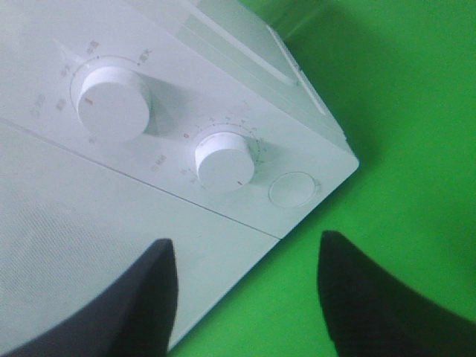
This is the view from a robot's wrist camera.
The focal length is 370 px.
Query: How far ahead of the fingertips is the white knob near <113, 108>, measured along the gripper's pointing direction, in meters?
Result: Roughly 0.094 m ahead of the tips.
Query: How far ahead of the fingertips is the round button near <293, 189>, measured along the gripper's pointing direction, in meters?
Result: Roughly 0.139 m ahead of the tips.
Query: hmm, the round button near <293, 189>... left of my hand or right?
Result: It's right for the round button near <293, 189>.
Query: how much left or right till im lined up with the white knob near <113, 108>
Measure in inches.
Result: Close to 2.5 in to the left.
